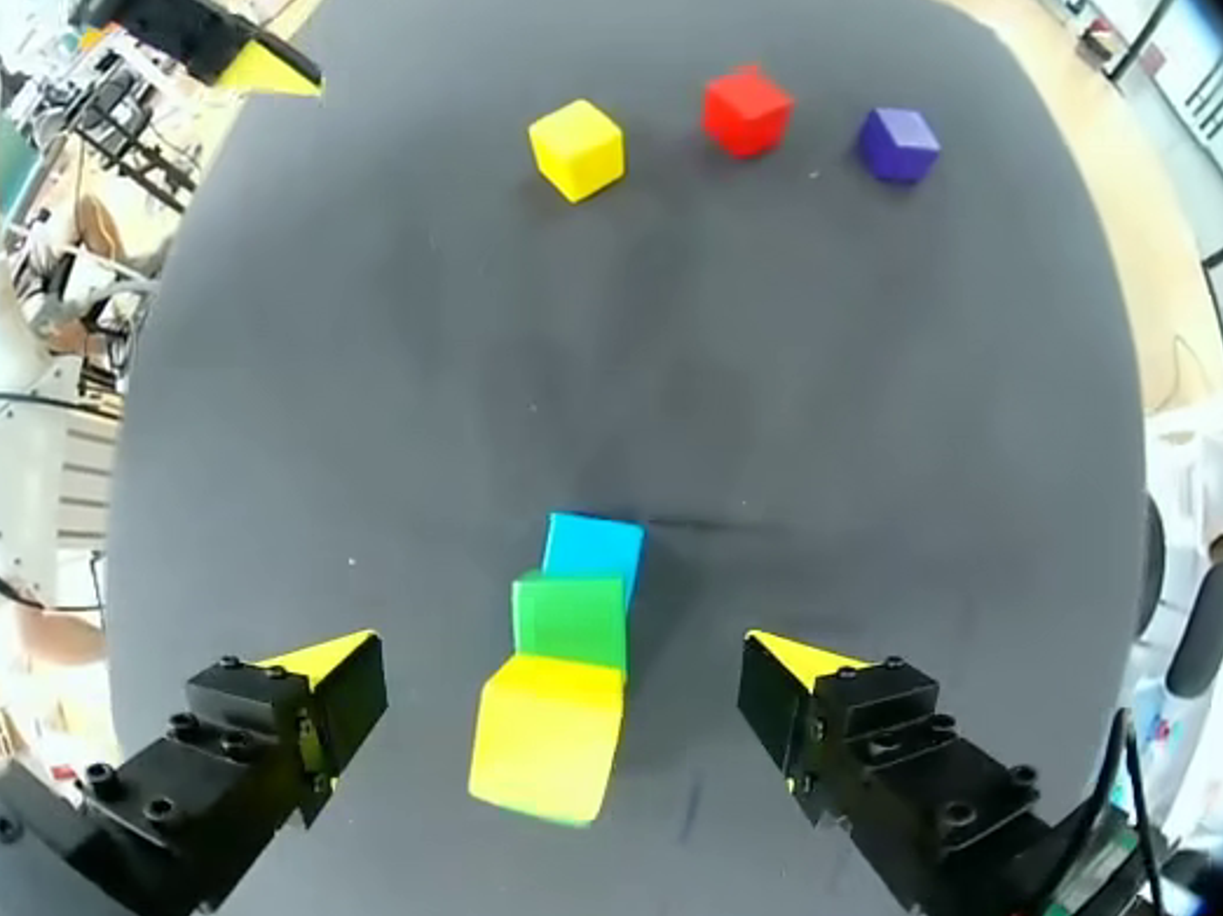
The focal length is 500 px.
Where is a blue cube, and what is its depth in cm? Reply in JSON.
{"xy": [589, 547], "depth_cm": 15.8}
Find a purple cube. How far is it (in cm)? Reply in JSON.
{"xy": [900, 148], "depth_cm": 16.4}
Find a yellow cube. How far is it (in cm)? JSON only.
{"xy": [577, 141], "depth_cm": 17.6}
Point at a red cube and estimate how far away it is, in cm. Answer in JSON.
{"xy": [748, 108], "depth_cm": 17.1}
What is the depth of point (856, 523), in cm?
17.4
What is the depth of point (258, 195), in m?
0.23
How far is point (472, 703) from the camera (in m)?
0.18
